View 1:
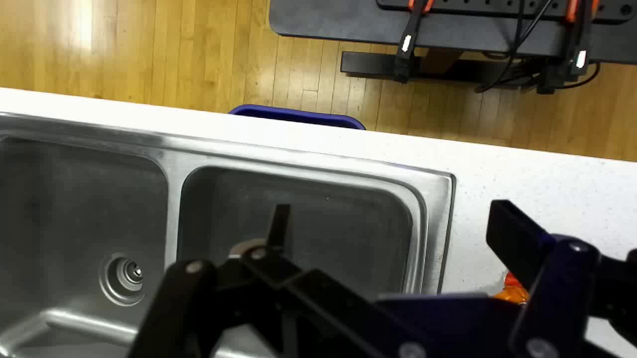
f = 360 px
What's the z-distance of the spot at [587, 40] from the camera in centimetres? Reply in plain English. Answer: The image puts the spot at [587, 40] at a depth of 41.8 cm.
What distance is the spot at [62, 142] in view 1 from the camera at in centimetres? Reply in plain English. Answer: The depth of the spot at [62, 142] in view 1 is 60.5 cm.
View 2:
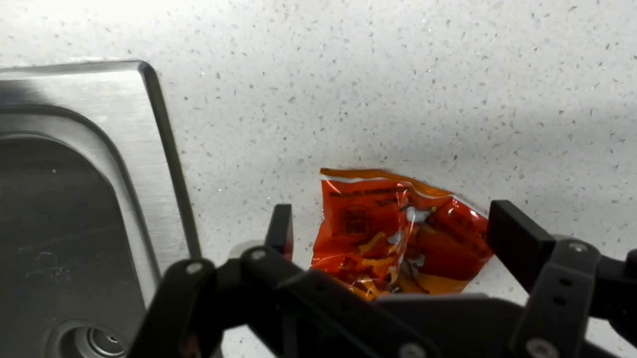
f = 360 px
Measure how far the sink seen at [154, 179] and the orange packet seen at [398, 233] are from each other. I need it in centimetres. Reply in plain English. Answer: The vector from the sink seen at [154, 179] to the orange packet seen at [398, 233] has a length of 15.3 cm.
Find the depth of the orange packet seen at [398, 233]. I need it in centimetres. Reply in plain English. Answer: The camera is separated from the orange packet seen at [398, 233] by 20.5 cm.
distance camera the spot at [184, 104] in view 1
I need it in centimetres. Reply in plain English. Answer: The depth of the spot at [184, 104] in view 1 is 151.1 cm.
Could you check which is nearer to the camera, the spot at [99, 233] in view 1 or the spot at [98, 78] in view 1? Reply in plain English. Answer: Between the spot at [99, 233] in view 1 and the spot at [98, 78] in view 1, the one closer to the camera is the spot at [99, 233] in view 1.
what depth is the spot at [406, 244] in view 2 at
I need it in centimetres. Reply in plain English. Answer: Relative to the camera, the spot at [406, 244] in view 2 sits at a depth of 19.1 cm.
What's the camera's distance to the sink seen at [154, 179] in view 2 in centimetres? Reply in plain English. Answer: The camera sees the sink seen at [154, 179] in view 2 at a depth of 22.8 cm.
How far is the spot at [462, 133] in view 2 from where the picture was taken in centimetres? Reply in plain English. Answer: Along the camera's viewing axis, the spot at [462, 133] in view 2 is 21.4 cm out.
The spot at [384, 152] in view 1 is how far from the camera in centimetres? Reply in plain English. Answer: The spot at [384, 152] in view 1 has a depth from the camera of 50.2 cm.
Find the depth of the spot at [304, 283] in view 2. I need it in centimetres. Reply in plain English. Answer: The z-distance from the camera to the spot at [304, 283] in view 2 is 9.3 cm.
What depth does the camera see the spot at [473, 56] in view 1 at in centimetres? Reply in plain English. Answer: The spot at [473, 56] in view 1 sits 122.0 cm from the camera.
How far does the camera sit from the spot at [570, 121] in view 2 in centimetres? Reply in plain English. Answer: The spot at [570, 121] in view 2 appears at a camera distance of 20.9 cm.
